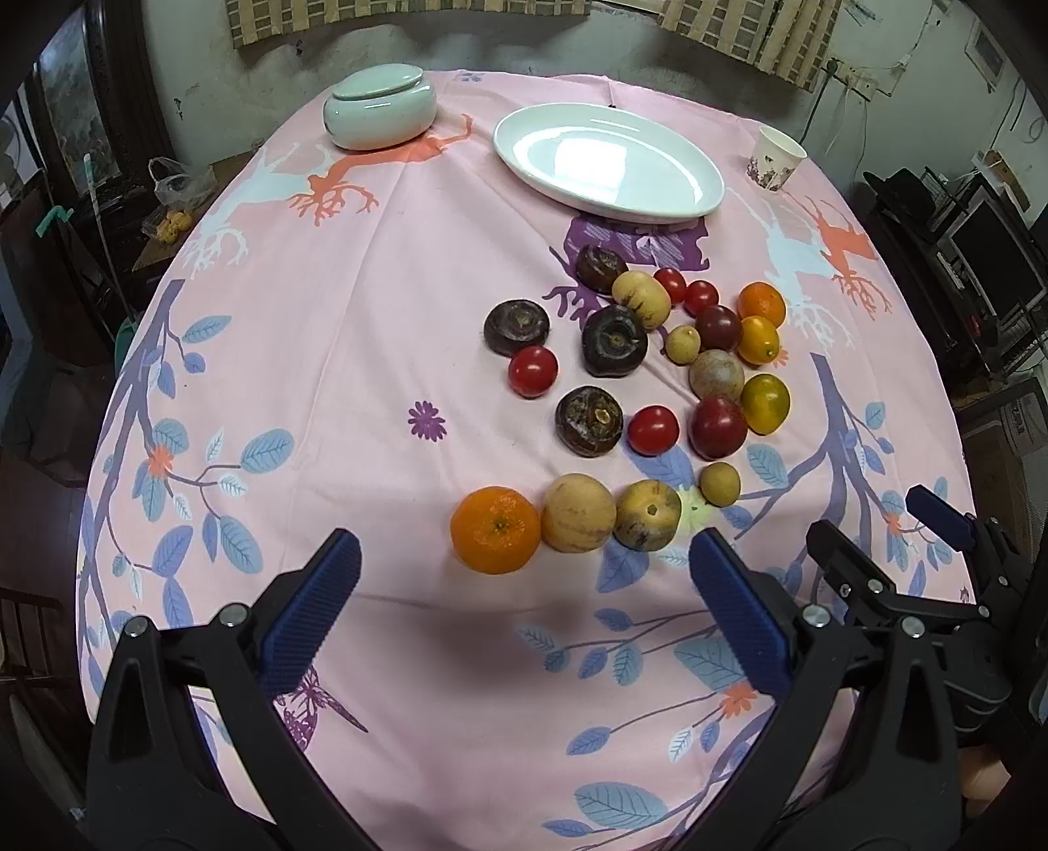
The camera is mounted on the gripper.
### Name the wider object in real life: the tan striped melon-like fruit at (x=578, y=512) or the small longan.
The tan striped melon-like fruit

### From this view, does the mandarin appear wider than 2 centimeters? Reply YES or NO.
YES

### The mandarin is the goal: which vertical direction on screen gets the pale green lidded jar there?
Down

